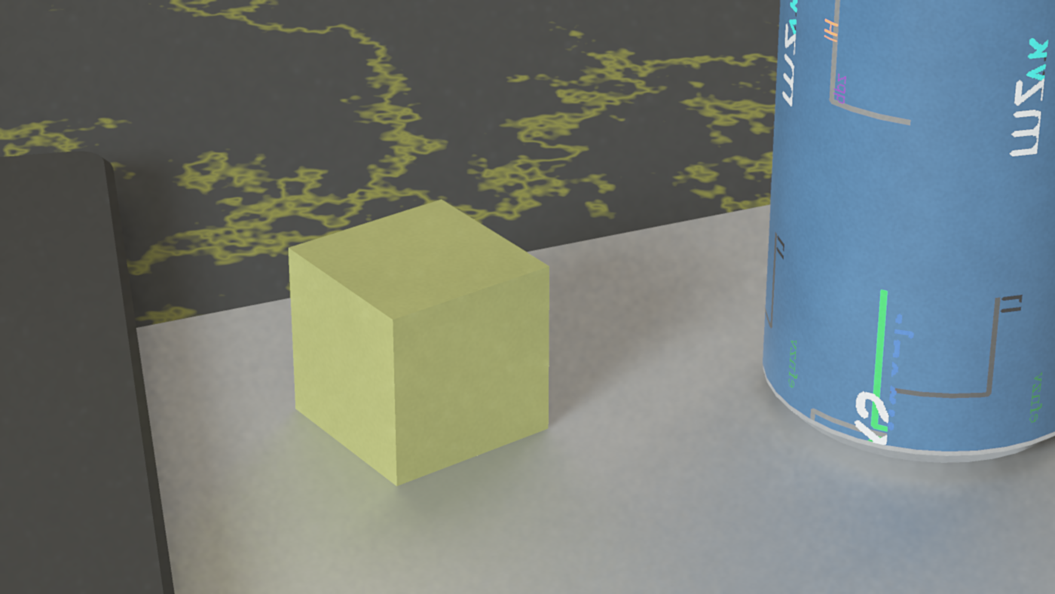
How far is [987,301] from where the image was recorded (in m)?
0.496

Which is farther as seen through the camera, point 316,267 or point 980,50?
point 316,267

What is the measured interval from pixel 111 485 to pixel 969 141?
16.6cm

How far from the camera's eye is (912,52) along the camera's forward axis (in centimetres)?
47.5

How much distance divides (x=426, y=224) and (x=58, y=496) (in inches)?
3.62

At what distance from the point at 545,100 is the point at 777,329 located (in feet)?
0.522

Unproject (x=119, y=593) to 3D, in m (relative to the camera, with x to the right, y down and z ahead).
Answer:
(-0.069, 0.050, 0.456)

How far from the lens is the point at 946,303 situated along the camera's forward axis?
0.496m

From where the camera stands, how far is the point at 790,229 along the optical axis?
0.511 m

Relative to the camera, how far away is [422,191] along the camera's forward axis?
62.2cm

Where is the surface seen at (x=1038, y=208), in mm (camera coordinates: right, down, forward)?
(93, -16, 490)

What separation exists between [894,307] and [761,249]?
99mm

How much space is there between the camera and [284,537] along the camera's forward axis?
0.493 meters

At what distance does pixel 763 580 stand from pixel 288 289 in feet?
0.476

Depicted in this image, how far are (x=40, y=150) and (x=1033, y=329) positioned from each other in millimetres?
255

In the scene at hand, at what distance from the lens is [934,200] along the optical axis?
487 millimetres

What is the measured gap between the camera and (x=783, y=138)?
50.8cm

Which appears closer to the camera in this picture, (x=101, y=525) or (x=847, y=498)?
(x=101, y=525)

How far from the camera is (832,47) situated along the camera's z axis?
1.592 ft

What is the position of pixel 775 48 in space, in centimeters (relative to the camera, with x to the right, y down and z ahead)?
(6.4, -6.4, 69.7)
